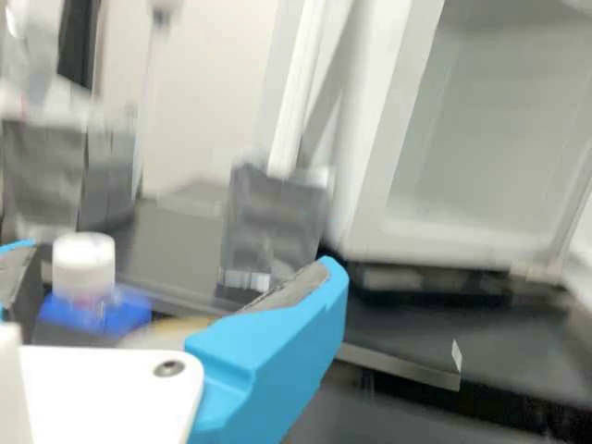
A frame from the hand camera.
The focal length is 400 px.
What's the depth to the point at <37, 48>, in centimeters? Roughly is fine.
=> 38 centimeters
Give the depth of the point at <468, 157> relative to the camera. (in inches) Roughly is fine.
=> 24 inches
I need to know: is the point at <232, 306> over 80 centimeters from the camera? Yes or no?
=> no
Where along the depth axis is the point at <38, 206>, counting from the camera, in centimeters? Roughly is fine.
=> 41 centimeters
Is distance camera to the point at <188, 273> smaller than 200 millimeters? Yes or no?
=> no
